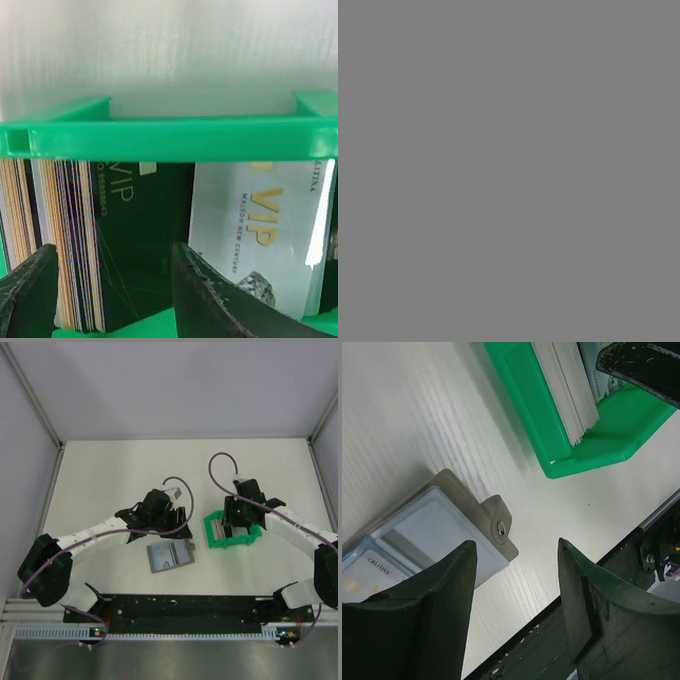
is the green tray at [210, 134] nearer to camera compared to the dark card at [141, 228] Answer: Yes.
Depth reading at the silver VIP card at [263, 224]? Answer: Around 17.8 centimeters.
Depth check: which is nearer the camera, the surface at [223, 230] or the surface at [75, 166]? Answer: The surface at [75, 166].
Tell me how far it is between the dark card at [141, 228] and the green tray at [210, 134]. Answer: Around 8.0 centimeters.
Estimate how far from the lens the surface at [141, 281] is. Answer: Around 18.5 centimeters.
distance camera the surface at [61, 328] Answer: Around 18.1 centimeters.
